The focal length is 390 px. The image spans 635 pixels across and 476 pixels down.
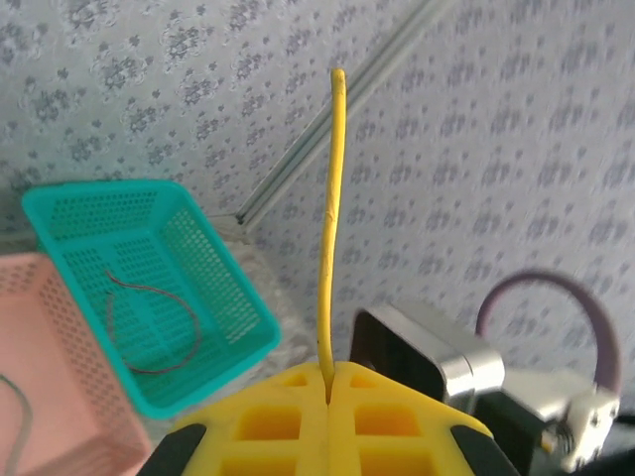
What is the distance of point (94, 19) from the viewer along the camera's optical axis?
0.408 metres

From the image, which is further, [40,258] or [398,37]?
[398,37]

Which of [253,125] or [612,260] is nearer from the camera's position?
[612,260]

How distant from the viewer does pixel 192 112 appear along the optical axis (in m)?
0.600

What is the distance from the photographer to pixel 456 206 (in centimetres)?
70.5

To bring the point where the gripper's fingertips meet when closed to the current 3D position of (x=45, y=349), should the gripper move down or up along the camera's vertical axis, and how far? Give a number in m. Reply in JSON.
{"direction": "down", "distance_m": 0.108}

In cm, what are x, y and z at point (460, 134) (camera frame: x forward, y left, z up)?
(68.7, -24.5, 18.5)

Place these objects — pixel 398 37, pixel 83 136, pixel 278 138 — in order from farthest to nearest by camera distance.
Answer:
pixel 278 138
pixel 398 37
pixel 83 136

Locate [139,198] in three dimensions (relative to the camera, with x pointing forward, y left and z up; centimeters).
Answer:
(65.9, 31.1, 6.8)

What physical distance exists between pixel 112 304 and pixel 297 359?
357mm

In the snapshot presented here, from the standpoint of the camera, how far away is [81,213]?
58.6cm

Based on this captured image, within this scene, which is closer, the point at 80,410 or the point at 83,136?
the point at 80,410

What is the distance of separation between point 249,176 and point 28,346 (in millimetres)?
505

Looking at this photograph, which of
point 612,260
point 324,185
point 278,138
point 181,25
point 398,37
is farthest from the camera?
point 324,185

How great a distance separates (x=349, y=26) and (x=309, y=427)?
69.2 centimetres

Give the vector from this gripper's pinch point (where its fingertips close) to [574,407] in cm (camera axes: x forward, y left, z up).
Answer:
(1.0, -6.6, -1.0)

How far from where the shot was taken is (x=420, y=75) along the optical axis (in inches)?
28.13

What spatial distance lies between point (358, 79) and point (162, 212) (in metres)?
0.450

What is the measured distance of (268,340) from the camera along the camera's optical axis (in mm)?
626

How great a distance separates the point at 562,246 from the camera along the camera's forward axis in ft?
2.031

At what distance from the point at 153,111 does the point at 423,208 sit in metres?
0.488

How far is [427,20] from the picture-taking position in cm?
68.8

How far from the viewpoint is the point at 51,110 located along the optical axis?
46.3 centimetres

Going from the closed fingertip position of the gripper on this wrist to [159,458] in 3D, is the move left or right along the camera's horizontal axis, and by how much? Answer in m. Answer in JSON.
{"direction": "left", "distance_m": 0.025}

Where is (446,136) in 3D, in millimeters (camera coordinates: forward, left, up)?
(700, -225, 185)

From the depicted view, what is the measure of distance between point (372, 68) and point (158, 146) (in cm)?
41.8

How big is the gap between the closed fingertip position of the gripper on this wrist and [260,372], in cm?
65.0
